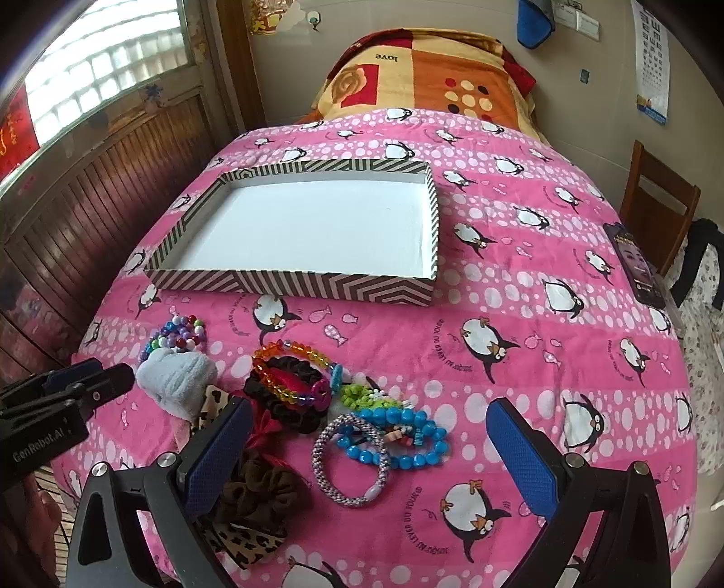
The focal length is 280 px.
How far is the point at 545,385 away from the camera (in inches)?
7.59

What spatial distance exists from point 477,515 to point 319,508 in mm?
108

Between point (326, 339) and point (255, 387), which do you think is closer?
point (255, 387)

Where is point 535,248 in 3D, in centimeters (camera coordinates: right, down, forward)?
(20.6, -8.7, 28.4)

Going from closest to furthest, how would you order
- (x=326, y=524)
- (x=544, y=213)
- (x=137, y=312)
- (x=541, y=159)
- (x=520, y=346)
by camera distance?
(x=326, y=524) → (x=520, y=346) → (x=137, y=312) → (x=544, y=213) → (x=541, y=159)

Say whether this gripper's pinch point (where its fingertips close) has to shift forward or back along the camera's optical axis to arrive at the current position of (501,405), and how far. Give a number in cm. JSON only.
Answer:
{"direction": "back", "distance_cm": 3.0}

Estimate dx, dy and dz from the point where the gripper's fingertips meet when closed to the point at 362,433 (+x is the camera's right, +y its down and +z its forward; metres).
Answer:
(-0.003, 0.043, 0.055)

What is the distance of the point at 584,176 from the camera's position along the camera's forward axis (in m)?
0.38

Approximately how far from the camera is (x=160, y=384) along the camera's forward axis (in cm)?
16.5

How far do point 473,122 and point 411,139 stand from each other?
0.509ft

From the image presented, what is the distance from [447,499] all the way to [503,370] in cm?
11.0

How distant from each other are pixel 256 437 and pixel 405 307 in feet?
0.53

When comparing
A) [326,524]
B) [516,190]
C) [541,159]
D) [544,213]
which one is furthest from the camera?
[541,159]

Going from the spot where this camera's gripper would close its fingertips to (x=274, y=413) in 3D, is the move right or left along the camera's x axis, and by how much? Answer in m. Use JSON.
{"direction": "left", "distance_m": 0.063}

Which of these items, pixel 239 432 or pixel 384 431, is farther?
pixel 384 431

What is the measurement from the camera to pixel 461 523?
0.470ft

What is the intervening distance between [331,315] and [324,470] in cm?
13.0

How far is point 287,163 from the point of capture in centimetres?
36.0

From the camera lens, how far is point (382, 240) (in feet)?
0.97

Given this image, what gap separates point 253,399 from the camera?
187 millimetres

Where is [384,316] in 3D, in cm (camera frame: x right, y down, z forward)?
(1.7, -0.4, 24.1)

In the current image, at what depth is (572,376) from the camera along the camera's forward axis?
194 mm

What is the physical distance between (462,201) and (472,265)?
125 mm

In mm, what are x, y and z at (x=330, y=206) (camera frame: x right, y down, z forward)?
(-44, -149, 339)

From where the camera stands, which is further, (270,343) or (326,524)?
(270,343)

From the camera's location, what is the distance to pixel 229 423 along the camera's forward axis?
0.09 meters

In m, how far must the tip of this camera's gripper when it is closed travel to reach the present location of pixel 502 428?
0.06
